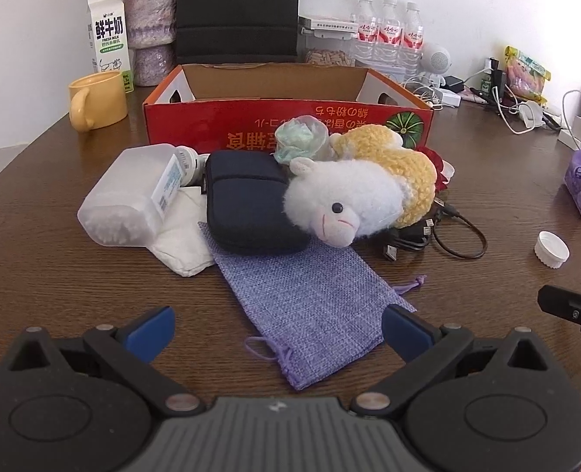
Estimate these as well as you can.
Which one is closer up, the dark pouch at pixel (250, 199) or the plush sheep at pixel (361, 193)?
plush sheep

How far back from the lens is the red box at pixel (280, 110), in inches? Just the number.
12.6

Give the range difference of the spot at (434, 19) relative to the spot at (381, 177). [inches] Just the number.
17.3

Roughly how far is the red box at pixel (280, 110) from the plush sheep at pixel (361, 193) in the actual scene, in inches? Just the number.
6.5

